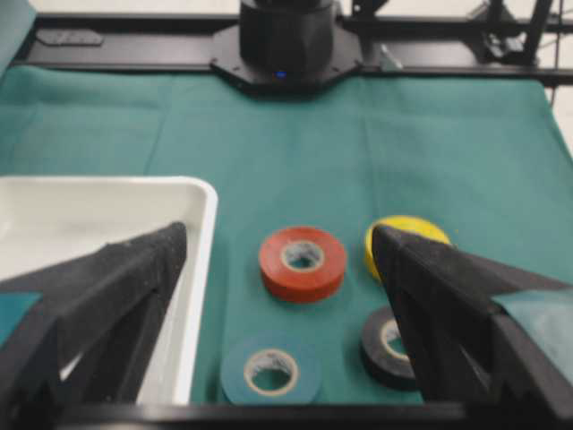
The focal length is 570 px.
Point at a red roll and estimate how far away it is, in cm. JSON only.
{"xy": [301, 259], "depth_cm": 50.5}
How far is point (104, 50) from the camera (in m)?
0.80
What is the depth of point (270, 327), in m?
0.45
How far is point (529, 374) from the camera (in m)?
0.09
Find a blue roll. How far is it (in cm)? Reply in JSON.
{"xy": [269, 351], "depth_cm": 41.1}
